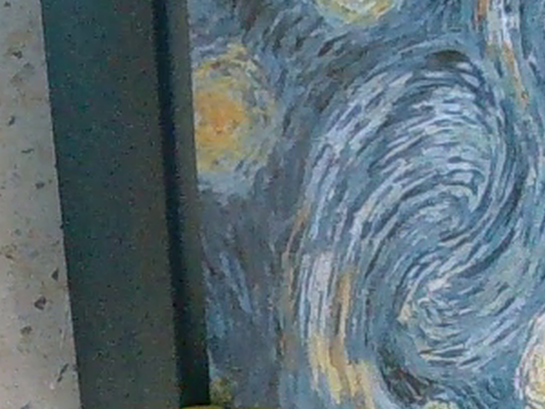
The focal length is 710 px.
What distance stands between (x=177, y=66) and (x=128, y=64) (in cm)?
1.3

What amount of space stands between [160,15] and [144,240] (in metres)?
0.031

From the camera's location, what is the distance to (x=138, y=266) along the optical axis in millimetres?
99

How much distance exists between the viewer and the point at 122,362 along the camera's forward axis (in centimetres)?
11.7

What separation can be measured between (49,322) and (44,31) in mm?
63

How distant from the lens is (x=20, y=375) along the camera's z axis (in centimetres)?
15.4

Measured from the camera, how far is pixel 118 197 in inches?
4.09

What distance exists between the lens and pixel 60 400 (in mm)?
160

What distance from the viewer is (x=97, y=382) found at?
0.140m

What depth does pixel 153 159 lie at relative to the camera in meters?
0.088

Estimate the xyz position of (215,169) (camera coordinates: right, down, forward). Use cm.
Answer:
(-0.7, -0.4, 8.7)

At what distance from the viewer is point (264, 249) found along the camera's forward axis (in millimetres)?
92

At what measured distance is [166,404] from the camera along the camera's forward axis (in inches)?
3.82

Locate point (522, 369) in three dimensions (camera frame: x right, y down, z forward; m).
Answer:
(0.040, 0.027, 0.119)

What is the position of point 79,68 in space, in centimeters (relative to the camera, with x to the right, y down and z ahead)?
(-3.3, -2.3, 11.6)
